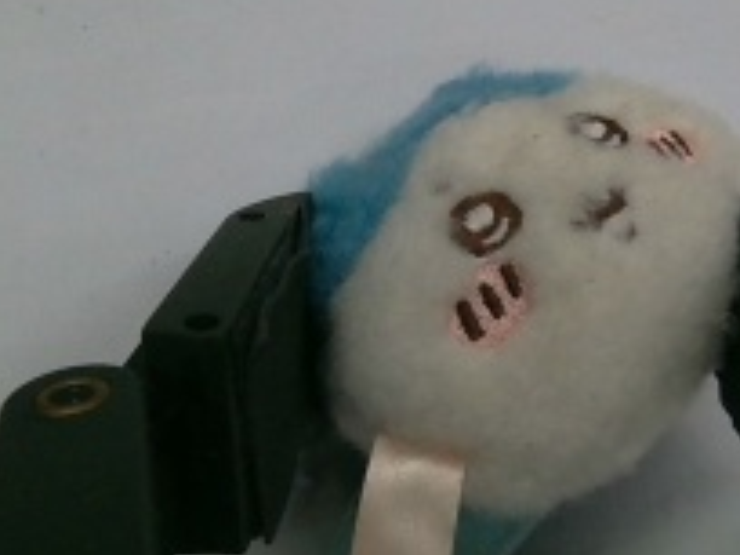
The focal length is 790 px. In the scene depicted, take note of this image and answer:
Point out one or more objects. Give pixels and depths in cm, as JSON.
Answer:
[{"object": "small white plush toy", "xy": [538, 306], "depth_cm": 7.3}]

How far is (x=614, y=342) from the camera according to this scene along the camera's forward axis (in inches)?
2.84

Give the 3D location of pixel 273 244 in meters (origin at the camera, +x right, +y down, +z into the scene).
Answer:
(-0.010, -0.003, 0.083)

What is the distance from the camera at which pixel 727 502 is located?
0.102m

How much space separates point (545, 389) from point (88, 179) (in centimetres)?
8.3

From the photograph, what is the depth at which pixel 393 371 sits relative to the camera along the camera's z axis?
0.075m

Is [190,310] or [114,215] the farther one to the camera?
[114,215]

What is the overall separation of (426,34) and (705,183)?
73mm

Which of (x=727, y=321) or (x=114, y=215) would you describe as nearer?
(x=727, y=321)

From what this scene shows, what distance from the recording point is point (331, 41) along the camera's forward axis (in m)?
0.138

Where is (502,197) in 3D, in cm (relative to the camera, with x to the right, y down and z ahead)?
(1.3, -0.8, 7.7)

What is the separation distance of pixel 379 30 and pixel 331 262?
0.232 feet

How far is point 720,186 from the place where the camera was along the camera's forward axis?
81mm

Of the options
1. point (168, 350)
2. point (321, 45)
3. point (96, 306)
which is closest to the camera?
point (168, 350)

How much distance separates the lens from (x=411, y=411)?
7.4 centimetres

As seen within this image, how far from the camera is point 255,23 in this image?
5.50 inches

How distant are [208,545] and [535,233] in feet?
0.138

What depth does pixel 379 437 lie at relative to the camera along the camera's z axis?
7.6 cm
